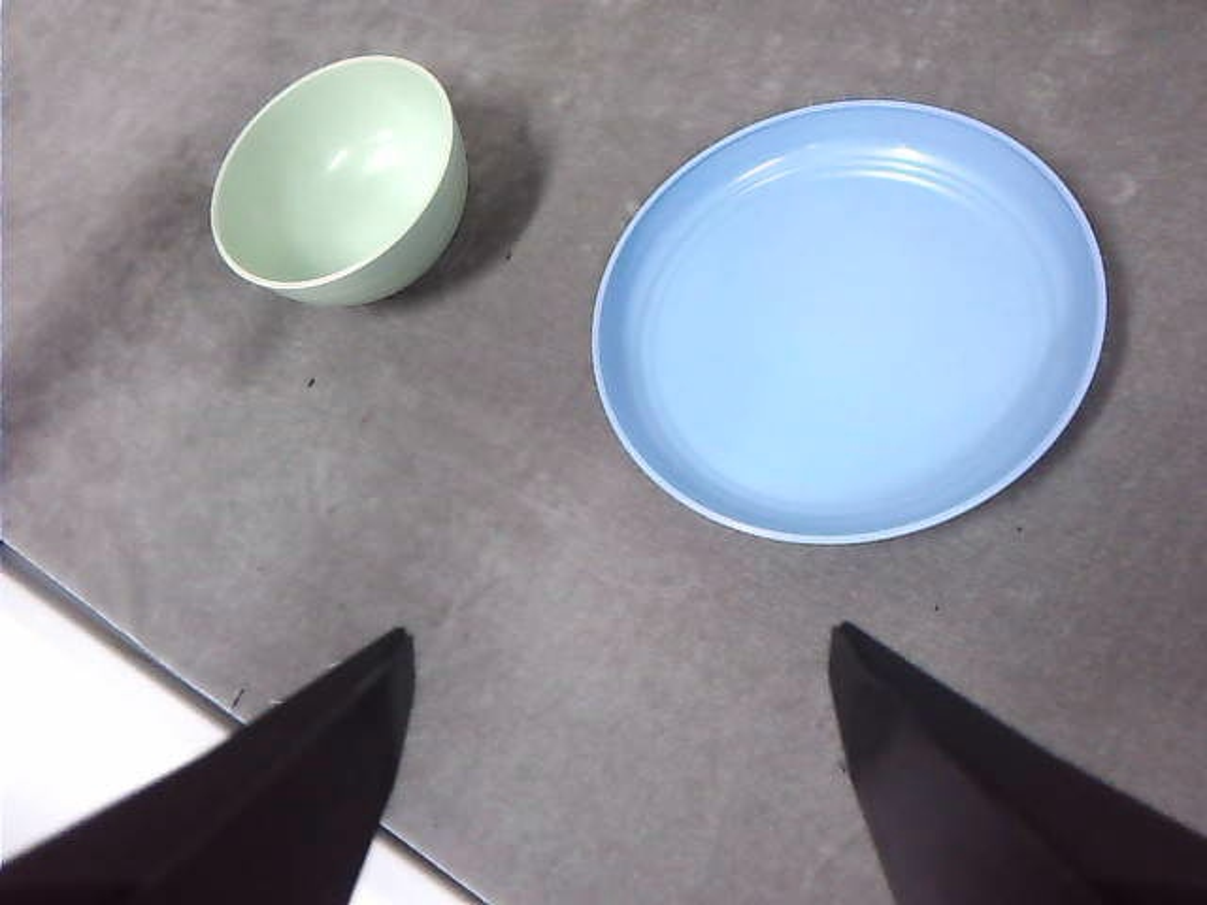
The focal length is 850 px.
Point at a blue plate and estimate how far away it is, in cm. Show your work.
Location: (853, 306)
Edge pixels: (595, 322), (1104, 322)
Span in the image = 1104 - 595 = 509 px
True span ≈ 20.0 cm
Distance from the camera = focal length × true span / span in the image = 850 × 20.0 / 509 = 33.4 cm
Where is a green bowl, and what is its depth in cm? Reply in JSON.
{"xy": [336, 202], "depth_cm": 47.6}
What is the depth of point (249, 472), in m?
0.436
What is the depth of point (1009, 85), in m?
0.387
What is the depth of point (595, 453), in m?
0.382
